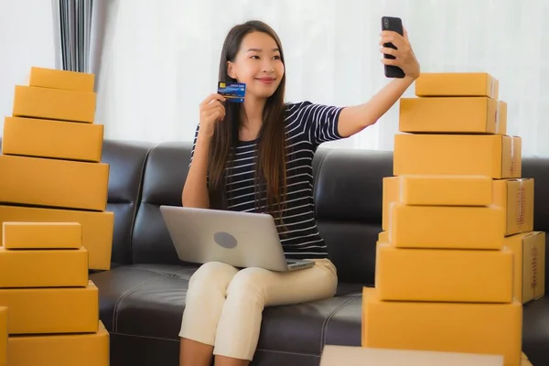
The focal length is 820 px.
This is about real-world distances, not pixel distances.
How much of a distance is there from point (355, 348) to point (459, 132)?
0.82 meters

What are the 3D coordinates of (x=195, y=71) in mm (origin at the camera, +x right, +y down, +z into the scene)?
(-346, -485, 3586)

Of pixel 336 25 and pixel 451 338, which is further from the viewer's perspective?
pixel 336 25

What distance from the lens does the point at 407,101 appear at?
214 cm

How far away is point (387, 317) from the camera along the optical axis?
5.80ft

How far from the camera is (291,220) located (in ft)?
8.16

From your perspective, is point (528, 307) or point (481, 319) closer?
point (481, 319)

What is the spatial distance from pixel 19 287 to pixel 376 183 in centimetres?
124

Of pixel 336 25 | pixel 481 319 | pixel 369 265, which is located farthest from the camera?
pixel 336 25

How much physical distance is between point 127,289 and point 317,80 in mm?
1333

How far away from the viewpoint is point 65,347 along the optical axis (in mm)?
2023

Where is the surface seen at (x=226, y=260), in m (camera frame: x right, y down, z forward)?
(-0.14, 0.22, 2.38)

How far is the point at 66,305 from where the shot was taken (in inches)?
80.0

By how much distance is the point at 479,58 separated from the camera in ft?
10.2

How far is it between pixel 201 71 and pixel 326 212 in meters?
1.09

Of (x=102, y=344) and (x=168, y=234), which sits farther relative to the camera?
(x=168, y=234)

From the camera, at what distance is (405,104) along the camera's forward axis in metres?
2.14

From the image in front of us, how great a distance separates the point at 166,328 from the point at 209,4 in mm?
1723

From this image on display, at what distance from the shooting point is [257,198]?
2.51 m

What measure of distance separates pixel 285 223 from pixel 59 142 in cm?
75

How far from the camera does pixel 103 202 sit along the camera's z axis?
2.61m

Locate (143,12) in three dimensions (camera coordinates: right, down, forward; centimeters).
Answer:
(-59, -77, 368)

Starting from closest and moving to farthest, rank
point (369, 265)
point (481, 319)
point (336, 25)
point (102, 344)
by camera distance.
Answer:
point (481, 319)
point (102, 344)
point (369, 265)
point (336, 25)
